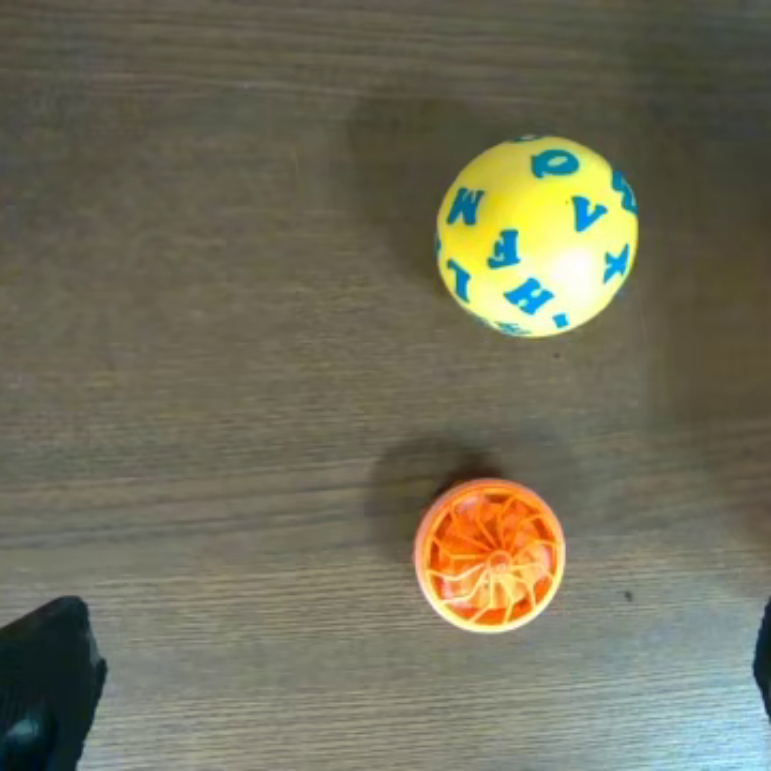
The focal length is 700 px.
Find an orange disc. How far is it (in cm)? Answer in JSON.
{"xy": [487, 542], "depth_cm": 23.3}
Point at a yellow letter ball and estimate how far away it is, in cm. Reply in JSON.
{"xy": [540, 204], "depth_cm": 20.5}
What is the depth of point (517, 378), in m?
0.266
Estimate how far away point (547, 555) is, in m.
0.237
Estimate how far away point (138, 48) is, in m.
0.258
